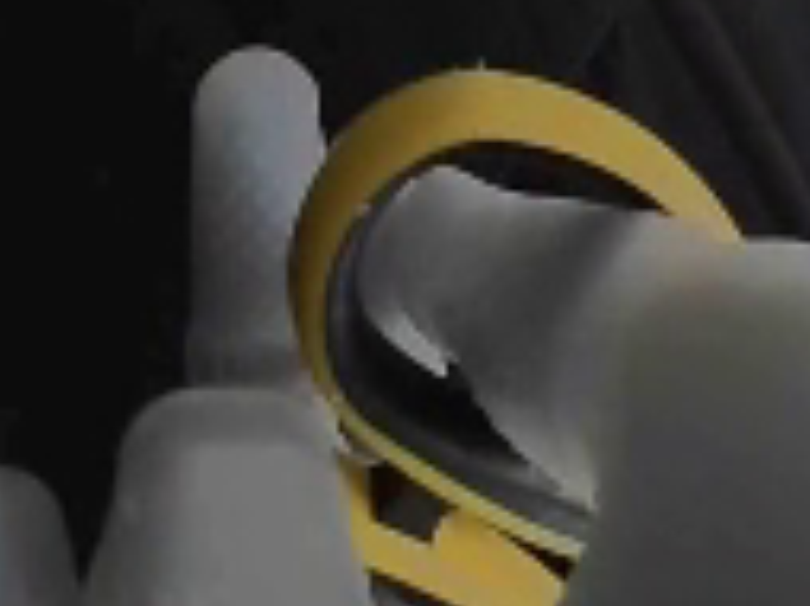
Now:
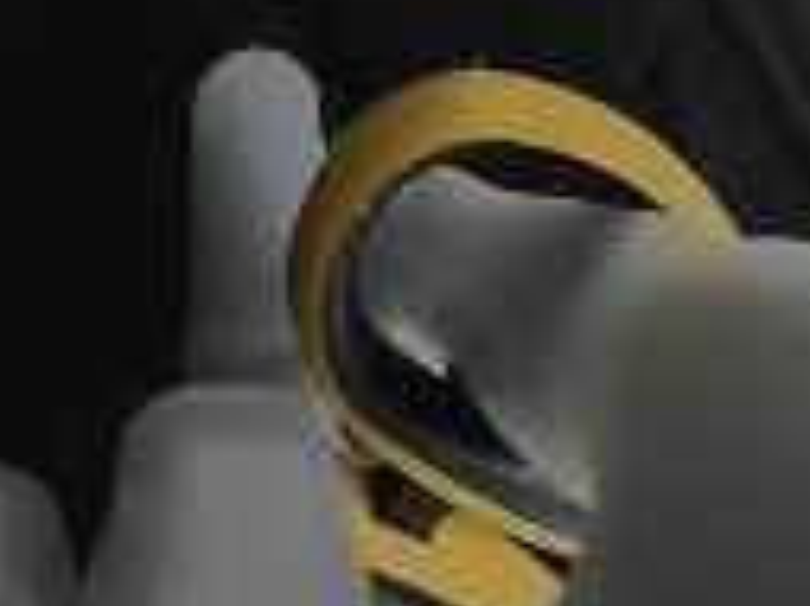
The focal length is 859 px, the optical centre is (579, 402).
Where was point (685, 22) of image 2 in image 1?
[632, 16]
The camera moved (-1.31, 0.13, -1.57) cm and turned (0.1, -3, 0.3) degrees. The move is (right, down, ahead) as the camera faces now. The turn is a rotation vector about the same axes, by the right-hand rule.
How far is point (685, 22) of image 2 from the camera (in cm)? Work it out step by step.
Match in image 1: (632, 16)
Lens distortion: too large to triangulate
Depth ≈ 84.3 cm
